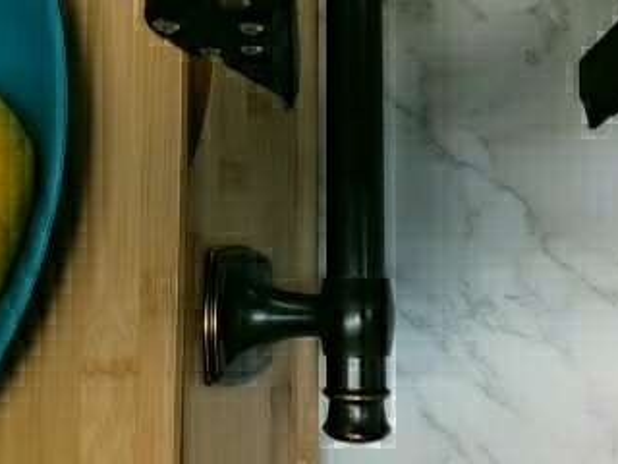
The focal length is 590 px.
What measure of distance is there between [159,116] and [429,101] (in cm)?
15.0

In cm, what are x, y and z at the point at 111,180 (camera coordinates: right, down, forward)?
(-6.6, -1.7, 20.2)

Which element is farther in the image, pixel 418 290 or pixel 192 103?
pixel 418 290

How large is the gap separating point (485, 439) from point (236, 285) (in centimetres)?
14.4

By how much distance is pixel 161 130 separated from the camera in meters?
0.196

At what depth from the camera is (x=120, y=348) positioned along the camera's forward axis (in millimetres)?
197

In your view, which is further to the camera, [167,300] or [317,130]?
[317,130]

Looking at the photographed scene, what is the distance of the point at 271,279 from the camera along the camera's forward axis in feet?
0.819

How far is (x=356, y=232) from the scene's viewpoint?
21.2 cm

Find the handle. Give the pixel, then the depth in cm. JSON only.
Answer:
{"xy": [356, 223], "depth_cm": 21.2}

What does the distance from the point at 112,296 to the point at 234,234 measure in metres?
0.053

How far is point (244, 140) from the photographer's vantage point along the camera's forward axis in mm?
244

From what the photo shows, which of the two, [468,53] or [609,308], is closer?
[609,308]

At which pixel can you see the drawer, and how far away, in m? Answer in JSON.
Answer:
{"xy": [246, 194], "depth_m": 0.243}

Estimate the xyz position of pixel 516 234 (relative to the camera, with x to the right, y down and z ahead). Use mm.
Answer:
(97, 1, 276)

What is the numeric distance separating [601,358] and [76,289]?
216mm

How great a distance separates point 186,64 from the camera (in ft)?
0.651

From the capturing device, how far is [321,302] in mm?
215

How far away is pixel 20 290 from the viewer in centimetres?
18.4
